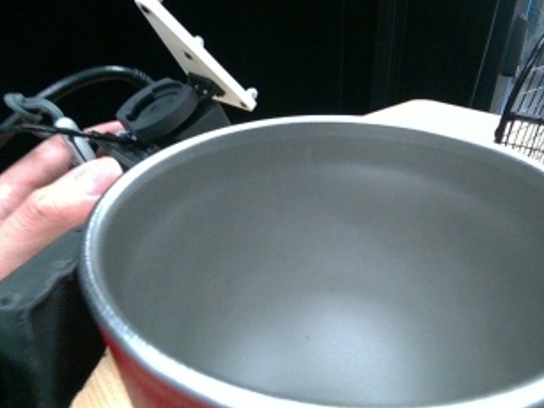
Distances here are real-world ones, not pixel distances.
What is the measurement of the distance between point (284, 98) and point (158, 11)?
1188mm

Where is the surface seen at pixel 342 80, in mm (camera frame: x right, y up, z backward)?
(263, 456, -1416)

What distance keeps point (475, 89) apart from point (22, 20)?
4.188ft

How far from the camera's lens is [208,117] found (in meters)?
0.181

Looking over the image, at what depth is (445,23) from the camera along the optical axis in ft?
4.146

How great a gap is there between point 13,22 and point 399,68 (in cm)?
120.8

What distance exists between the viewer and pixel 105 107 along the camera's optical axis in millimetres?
943

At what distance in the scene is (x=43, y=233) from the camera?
0.145 metres

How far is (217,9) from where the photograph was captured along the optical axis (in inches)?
41.25

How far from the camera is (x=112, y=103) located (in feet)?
3.123

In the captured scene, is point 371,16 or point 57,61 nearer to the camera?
point 57,61

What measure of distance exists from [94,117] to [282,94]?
0.600 m

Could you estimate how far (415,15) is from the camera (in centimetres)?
132.6

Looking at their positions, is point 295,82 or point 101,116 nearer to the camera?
point 101,116

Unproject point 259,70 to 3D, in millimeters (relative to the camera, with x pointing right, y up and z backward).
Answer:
(-37, 416, -1197)

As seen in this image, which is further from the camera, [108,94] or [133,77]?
[108,94]

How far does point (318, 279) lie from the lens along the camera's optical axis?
12.6 cm

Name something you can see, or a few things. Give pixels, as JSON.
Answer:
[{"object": "cup", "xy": [367, 258]}]
